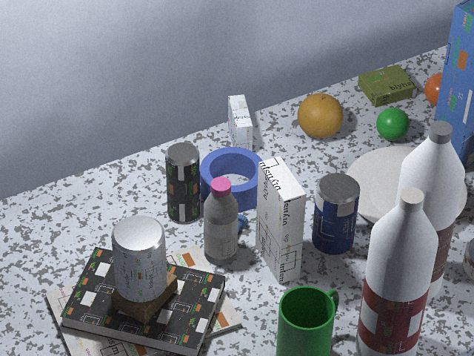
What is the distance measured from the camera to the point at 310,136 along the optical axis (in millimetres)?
1913

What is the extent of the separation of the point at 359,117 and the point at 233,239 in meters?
0.411

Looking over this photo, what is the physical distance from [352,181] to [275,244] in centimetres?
15.3

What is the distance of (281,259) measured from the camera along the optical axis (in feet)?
5.427

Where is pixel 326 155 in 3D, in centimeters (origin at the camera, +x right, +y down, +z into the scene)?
(15.4, -3.9, 190.0)

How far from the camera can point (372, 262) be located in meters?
1.459

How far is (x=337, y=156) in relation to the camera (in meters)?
1.899

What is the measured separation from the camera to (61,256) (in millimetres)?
1727

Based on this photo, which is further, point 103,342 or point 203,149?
point 203,149

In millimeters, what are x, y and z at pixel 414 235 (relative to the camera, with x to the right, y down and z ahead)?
(225, 73, 1408)

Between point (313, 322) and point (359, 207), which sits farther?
point (359, 207)

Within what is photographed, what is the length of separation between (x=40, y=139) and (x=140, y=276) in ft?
2.253

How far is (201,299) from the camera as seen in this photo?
1.627m

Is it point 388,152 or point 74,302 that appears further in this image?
point 388,152

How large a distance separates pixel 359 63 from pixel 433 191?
99.3cm

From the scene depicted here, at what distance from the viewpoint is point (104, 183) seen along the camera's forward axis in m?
1.844

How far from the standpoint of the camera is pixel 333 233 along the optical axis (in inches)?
66.83

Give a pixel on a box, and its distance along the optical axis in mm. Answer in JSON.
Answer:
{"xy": [280, 219], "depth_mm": 1604}
